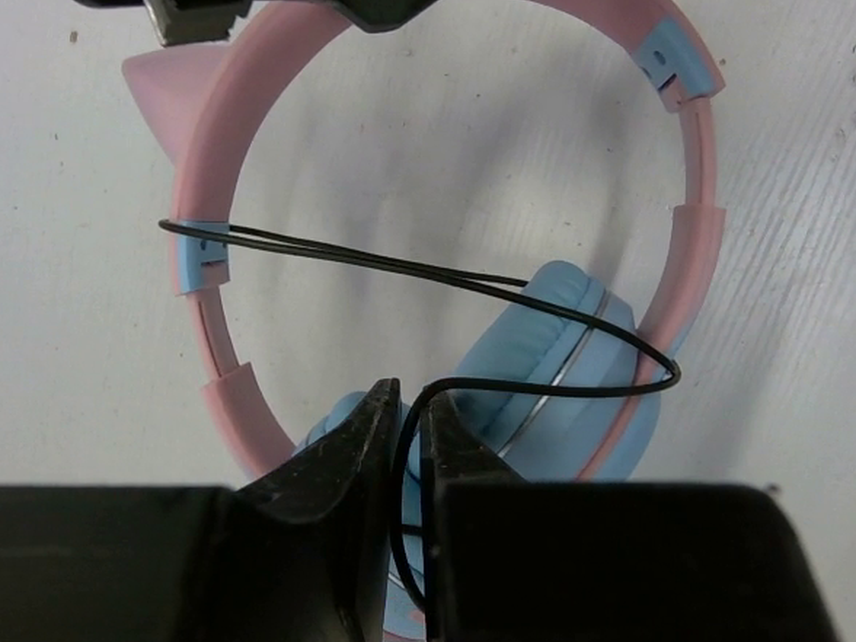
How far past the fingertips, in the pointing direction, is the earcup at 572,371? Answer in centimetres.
Roughly 1.1 centimetres ahead of the tips.

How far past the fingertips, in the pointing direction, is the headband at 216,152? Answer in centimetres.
Roughly 6.6 centimetres ahead of the tips.

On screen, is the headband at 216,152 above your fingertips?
Yes.

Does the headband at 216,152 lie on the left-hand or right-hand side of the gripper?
Left, I think.

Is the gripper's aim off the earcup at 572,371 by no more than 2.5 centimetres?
no

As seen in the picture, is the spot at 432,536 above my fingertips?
No.

